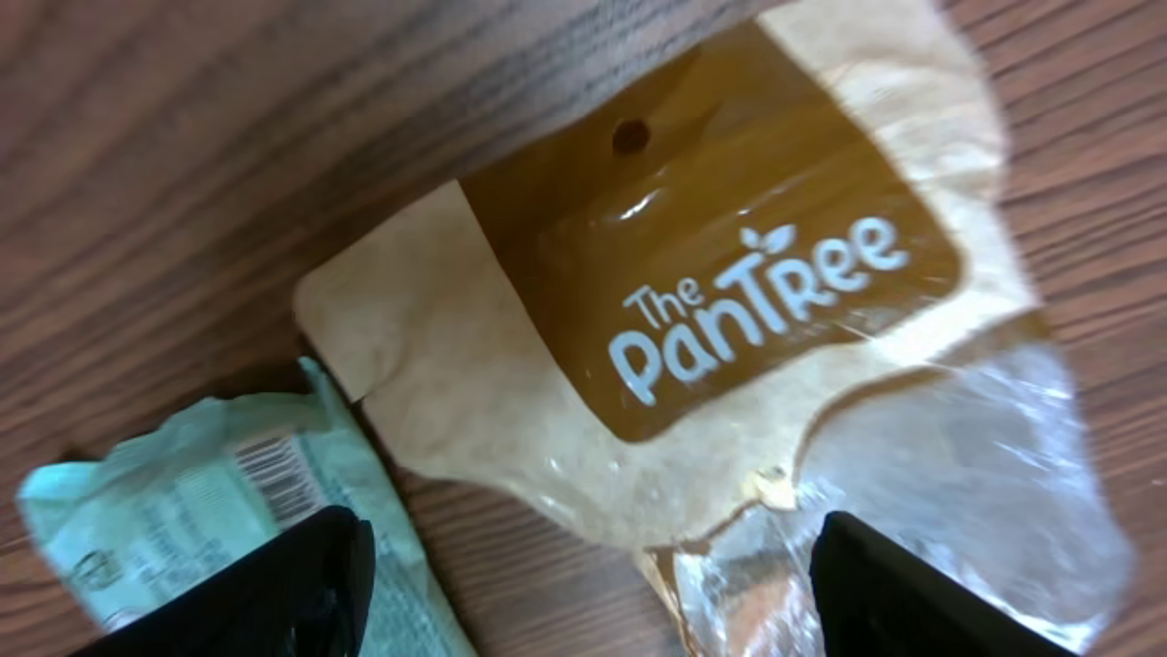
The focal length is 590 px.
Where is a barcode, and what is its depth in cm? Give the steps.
Location: (268, 458)
Edge pixels: (259, 490), (305, 464)
Span in the image = √((305 - 259)² + (490 - 464)²) = 53 px
Real span ≈ 1.2 cm
Distance from the camera = focal length × real span / span in the image = 590 × 1.2 / 53 = 13.4 cm
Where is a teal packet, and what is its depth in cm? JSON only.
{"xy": [143, 519], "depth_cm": 13.6}
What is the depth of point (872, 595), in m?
0.08
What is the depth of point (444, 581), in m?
0.17
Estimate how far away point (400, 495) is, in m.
0.17
